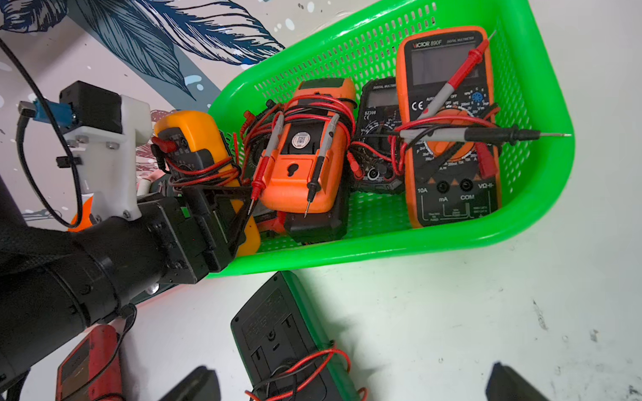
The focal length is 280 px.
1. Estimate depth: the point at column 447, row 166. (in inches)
9.2 in
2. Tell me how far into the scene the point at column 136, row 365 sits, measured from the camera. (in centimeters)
41.3 cm
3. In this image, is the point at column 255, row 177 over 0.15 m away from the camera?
yes
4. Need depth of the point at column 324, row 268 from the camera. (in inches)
12.7 in
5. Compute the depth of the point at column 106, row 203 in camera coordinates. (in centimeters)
21.5 cm
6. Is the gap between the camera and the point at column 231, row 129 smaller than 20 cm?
no
